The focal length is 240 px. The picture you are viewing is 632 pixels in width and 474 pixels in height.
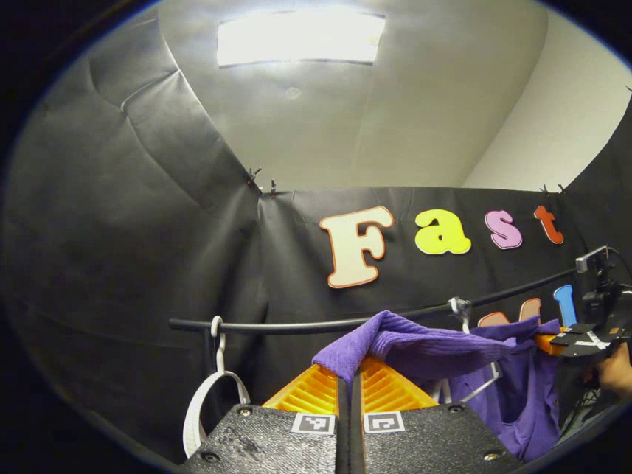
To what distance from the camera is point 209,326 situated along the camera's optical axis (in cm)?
25.3

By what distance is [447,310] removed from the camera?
28.7 cm

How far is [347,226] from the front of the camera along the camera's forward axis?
830 millimetres

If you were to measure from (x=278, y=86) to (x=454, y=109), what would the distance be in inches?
59.14

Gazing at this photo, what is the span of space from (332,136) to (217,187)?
1.552 metres

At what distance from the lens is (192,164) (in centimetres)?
52.2

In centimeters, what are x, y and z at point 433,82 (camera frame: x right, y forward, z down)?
(88.2, 133.4, -143.3)

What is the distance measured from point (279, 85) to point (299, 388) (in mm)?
1993

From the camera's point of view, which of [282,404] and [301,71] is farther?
[301,71]

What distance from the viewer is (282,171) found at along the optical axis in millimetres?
2231

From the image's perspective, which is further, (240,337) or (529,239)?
(529,239)

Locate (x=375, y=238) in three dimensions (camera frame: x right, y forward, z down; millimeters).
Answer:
(204, 788, 6)

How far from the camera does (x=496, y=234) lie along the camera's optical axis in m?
0.760

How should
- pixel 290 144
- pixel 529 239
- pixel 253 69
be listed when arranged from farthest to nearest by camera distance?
pixel 290 144, pixel 253 69, pixel 529 239

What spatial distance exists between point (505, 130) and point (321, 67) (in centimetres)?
178.0

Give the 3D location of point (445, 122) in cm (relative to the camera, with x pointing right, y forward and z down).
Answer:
(111.3, 164.6, -118.4)

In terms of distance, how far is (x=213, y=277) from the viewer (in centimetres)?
52.0

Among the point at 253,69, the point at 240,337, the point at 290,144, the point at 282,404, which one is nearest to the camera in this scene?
the point at 282,404

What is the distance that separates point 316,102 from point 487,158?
1.782 meters

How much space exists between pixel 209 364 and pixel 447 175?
2.662 metres

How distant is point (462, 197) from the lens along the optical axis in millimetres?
899

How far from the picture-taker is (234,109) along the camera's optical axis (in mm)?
1625

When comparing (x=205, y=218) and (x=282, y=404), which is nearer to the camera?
(x=282, y=404)
